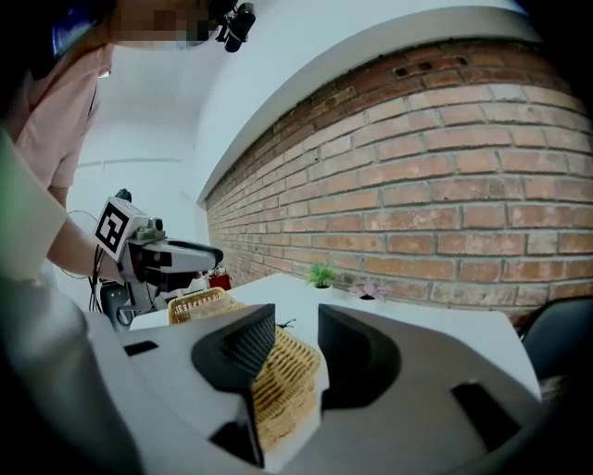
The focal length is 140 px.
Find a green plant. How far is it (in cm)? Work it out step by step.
Position in the image: (320, 275)
Edge pixels: (310, 269), (330, 282)
Size in the image = sqrt((330 - 310)**2 + (282 - 269)**2) = 24 px
Physical size ~ 7.0 cm
Depth = focal length * physical size / size in the image = 140 * 7.0 / 24 = 40.8 cm
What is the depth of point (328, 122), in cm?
38.0
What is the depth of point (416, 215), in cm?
26.4
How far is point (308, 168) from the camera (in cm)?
46.8
